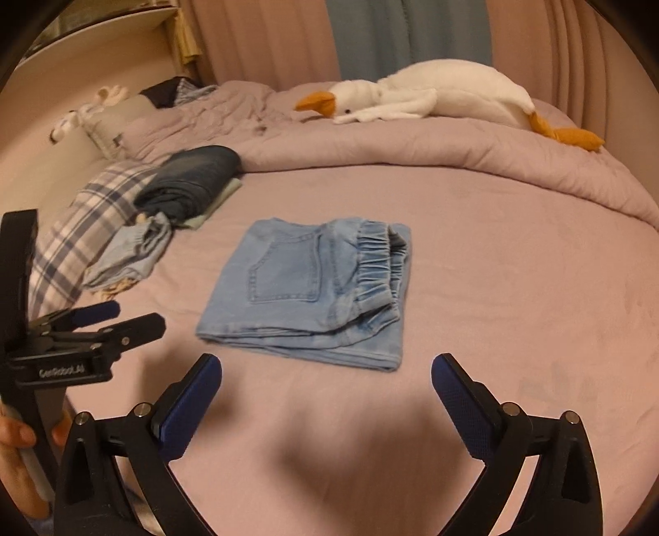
Question: depth from camera for the spot at (x=127, y=370)
A rough figure will do.
Answer: 26 cm

Question: Estimate depth: the spot at (x=483, y=92). A rough figure will do.
Answer: 43 cm

Question: depth check: the spot at (x=379, y=161) vs the spot at (x=352, y=417), which is farther
Answer: the spot at (x=379, y=161)

Question: The spot at (x=170, y=207) is how far from the camera? A rough figure will do.
Answer: 42 cm

Question: How far does the camera sit from the spot at (x=298, y=292)? A rough figure will do.
Answer: 25 cm

Question: How far off is the spot at (x=166, y=300) from whoever took this picture? A rough figure will do.
Answer: 33 cm

